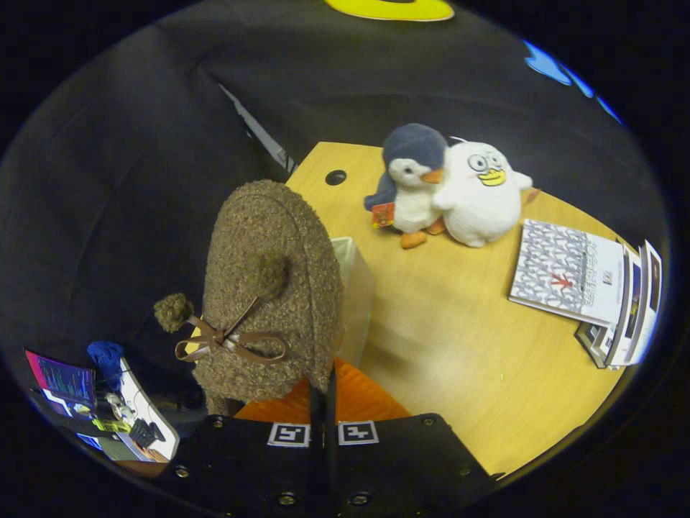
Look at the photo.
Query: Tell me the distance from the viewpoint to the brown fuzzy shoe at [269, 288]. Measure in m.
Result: approx. 0.112 m
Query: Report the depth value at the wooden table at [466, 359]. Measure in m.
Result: approx. 0.322 m
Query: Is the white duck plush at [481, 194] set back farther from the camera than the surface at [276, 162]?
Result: no
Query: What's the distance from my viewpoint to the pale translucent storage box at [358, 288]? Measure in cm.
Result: approx. 31.2 cm
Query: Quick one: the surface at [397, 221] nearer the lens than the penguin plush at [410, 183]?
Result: no
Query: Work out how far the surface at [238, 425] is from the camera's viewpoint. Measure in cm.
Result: approx. 5.7 cm
